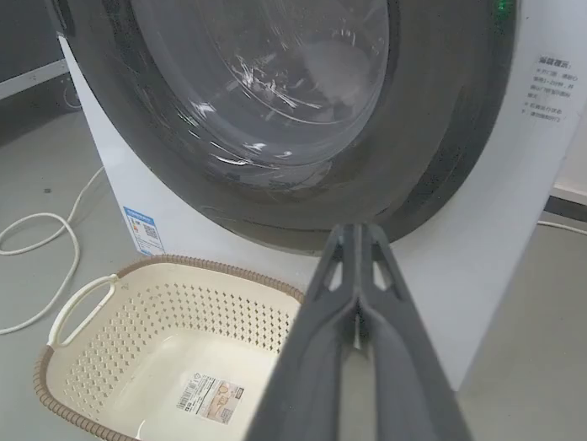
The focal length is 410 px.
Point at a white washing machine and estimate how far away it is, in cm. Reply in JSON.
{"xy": [336, 62], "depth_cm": 41.2}
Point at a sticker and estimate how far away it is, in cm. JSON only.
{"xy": [209, 400], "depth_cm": 58.1}
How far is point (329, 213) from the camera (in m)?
0.42
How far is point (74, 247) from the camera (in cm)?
81.1
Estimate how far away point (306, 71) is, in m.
0.43
